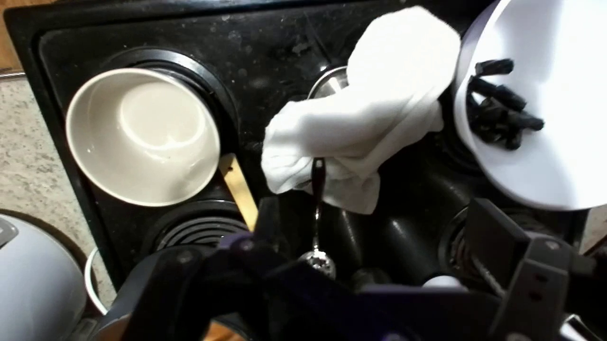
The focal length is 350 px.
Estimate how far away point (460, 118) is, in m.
0.34
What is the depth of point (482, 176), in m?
0.52
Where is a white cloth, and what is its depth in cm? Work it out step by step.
Location: (351, 127)
Edges: (302, 189), (442, 21)
Size in pixels = sqrt((442 - 302)^2 + (189 - 21)^2) = 219 px
Physical size ≈ 26.1 cm
Depth = focal length * physical size / size in pixels = 350 * 26.1 / 219 = 41.7 cm
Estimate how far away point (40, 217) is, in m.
0.53
